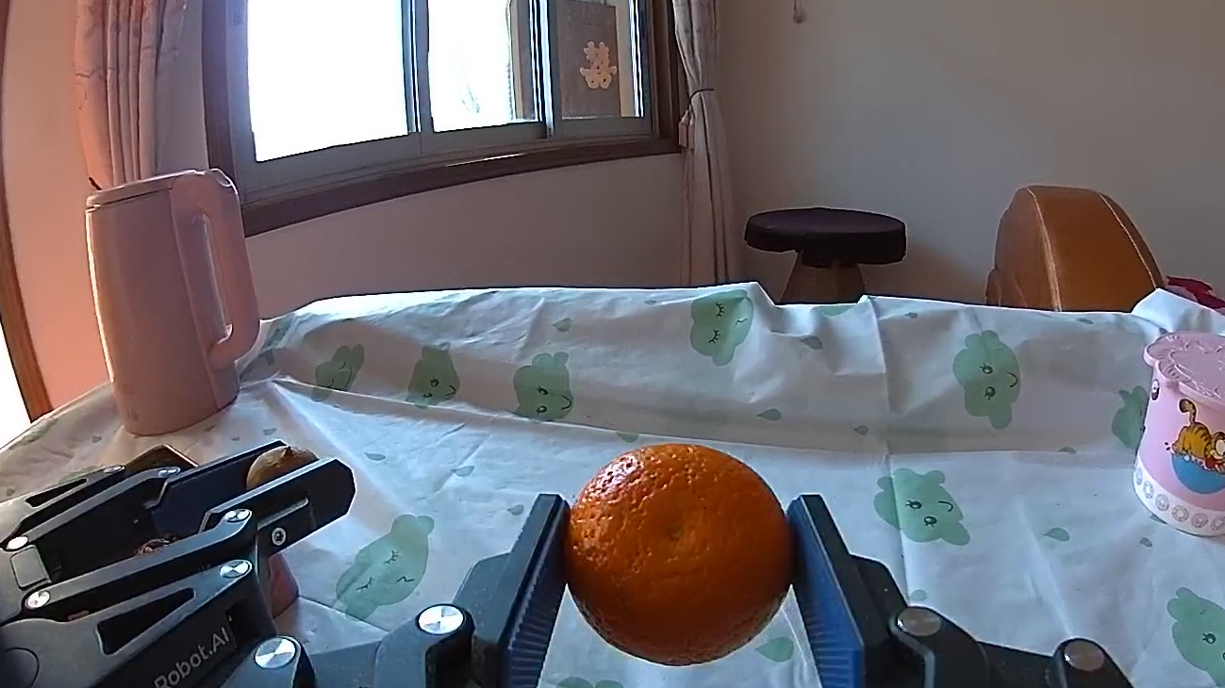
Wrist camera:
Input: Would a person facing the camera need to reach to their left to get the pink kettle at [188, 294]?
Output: no
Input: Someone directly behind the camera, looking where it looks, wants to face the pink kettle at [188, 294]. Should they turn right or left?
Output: left
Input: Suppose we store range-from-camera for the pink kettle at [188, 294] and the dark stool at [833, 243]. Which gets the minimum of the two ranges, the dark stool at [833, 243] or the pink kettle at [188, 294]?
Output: the pink kettle
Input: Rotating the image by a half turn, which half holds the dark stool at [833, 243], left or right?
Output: left
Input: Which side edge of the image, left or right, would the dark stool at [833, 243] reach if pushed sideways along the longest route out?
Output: left
